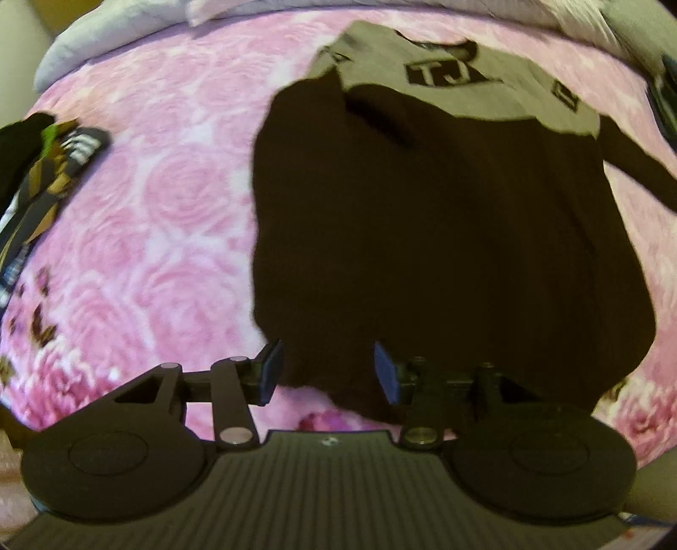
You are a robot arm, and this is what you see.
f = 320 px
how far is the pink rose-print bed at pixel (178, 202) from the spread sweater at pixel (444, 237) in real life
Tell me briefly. Estimated: 27.7 cm.
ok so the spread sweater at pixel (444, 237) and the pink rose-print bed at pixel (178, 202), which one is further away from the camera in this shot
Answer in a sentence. The pink rose-print bed sits farther back.
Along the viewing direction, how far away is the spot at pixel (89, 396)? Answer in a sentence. That's 23.6 cm.
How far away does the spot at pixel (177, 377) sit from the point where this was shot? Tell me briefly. Estimated at 8.6 cm.
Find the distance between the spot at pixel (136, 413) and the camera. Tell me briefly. Somewhere near 6.1 cm.
